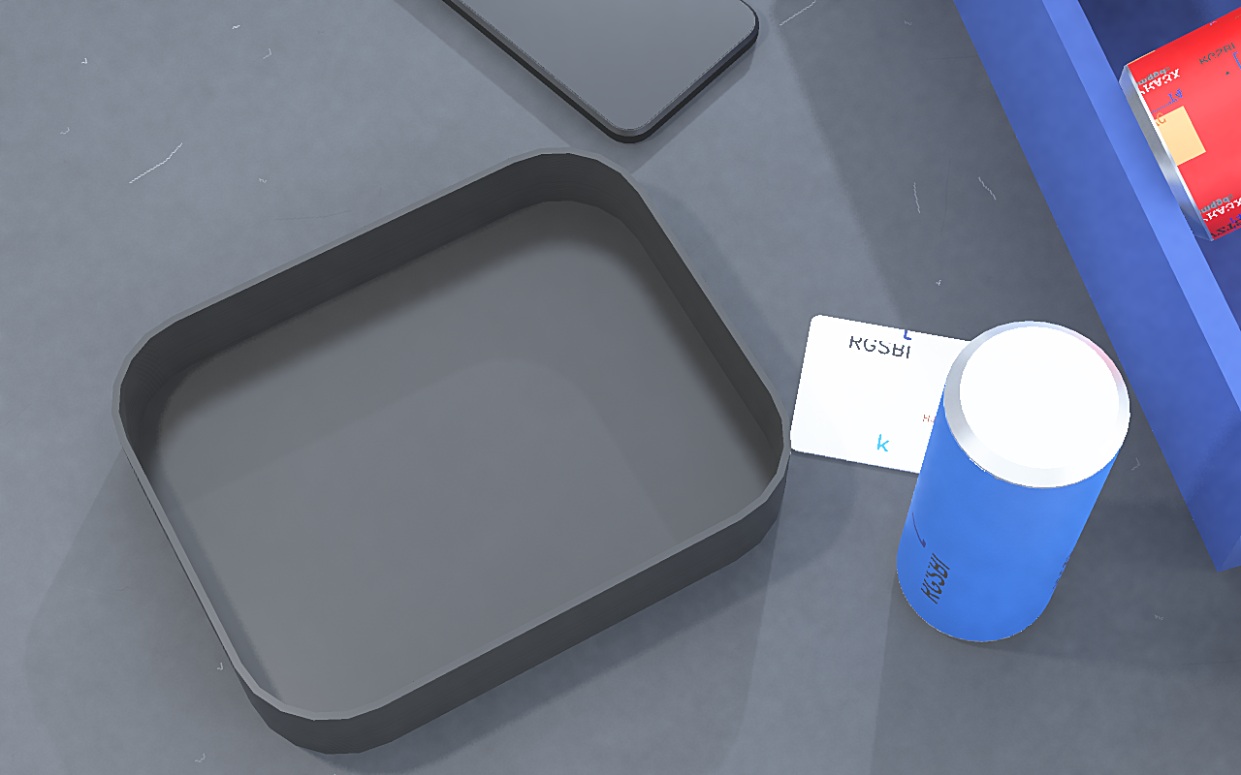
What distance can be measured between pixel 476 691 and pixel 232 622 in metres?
0.086

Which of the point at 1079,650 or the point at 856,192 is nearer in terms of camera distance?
the point at 1079,650

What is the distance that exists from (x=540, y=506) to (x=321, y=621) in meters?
0.083

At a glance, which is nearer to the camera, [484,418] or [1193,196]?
[1193,196]

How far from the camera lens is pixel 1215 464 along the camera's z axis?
74.2cm

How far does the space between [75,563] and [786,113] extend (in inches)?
12.02

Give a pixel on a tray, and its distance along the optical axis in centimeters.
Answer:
(451, 446), 78.4 centimeters

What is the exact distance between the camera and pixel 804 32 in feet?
2.836

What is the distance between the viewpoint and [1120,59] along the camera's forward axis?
2.805ft

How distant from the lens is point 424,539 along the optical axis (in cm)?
76.8

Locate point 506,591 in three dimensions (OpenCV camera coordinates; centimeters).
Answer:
(-3.8, 6.8, 76.0)

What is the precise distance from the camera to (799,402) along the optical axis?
794 millimetres

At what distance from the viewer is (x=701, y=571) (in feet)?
2.488

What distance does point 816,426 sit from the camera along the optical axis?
31.08 inches

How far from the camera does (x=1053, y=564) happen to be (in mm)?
700

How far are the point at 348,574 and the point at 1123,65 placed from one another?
34.8 centimetres

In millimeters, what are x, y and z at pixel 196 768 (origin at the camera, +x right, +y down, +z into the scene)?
(-137, 124, 736)

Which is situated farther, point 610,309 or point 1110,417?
point 610,309
